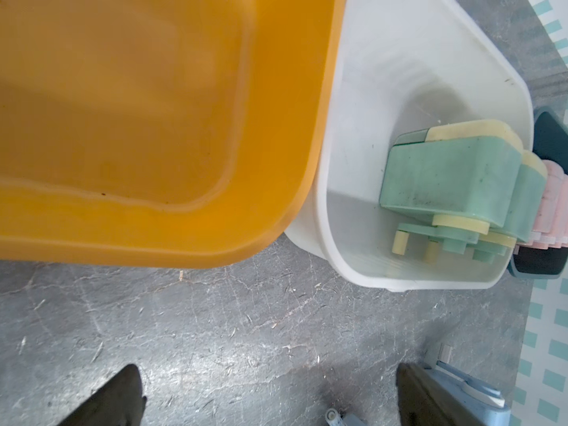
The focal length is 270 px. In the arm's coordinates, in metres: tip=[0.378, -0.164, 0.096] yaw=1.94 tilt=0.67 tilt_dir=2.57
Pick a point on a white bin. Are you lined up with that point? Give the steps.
White bin: pixel (422, 73)
Going straight down, the gripper lands at: (194, 307)
Offset right in the picture: about 0.179 m
Offset up in the picture: about 0.156 m
Picture right, in the arm's axes = (cos(yaw), sin(yaw)) = (cos(1.94), sin(1.94)) = (-0.361, 0.933)
Picture up, in the arm's axes = (-sin(yaw), cos(yaw)) = (-0.933, -0.361)
Move = offset right * picture right + offset up * picture up = 0.179 * (-0.361, 0.933) + 0.156 * (-0.933, -0.361) = (-0.210, 0.111) m
New position = tip + move = (0.378, -0.164) + (-0.210, 0.111) = (0.168, -0.053) m
Distance to move = sqrt((-0.210)^2 + 0.111^2) = 0.238 m
Lined up (within 0.02 m)? 0.238 >= 0.02, so no
